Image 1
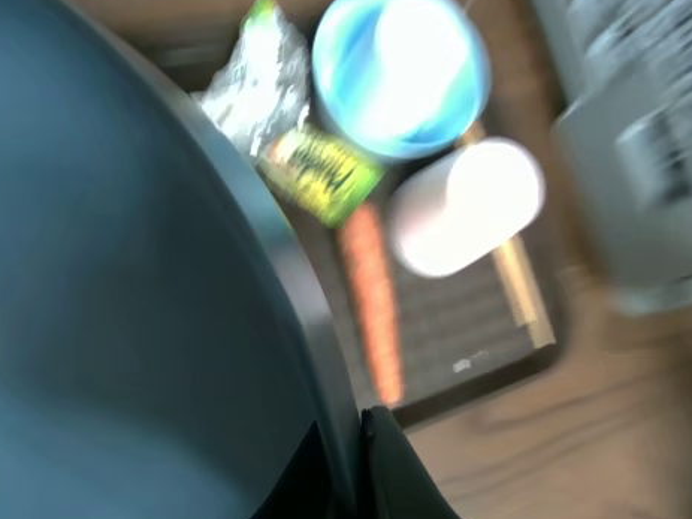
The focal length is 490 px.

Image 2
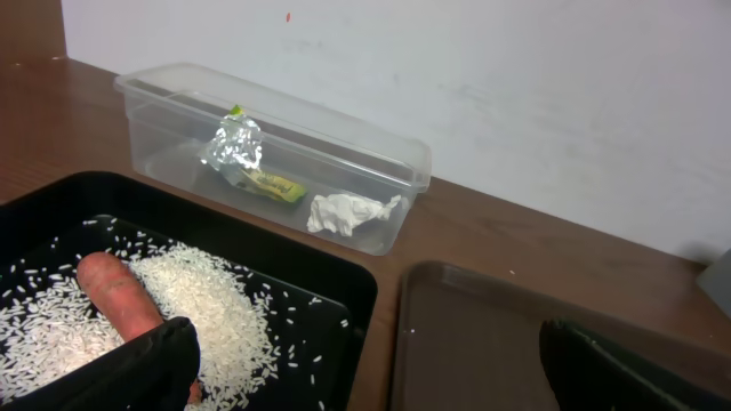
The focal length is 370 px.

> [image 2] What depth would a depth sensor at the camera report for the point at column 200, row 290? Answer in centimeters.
29.4 cm
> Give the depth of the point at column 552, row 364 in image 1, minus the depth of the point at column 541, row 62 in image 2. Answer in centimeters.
-17.7 cm
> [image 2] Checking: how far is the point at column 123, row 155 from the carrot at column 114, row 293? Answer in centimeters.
24.0 cm
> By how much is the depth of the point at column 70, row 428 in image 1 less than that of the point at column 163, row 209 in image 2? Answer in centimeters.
18.7 cm
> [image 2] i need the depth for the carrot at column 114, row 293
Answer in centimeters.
24.3 cm
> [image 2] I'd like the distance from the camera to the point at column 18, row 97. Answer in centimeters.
46.1 cm
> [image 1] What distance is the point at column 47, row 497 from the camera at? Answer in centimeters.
14.0 cm
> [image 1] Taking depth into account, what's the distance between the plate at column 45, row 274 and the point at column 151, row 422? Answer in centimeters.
4.8 cm
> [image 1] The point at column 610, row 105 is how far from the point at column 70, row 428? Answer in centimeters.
38.6 cm
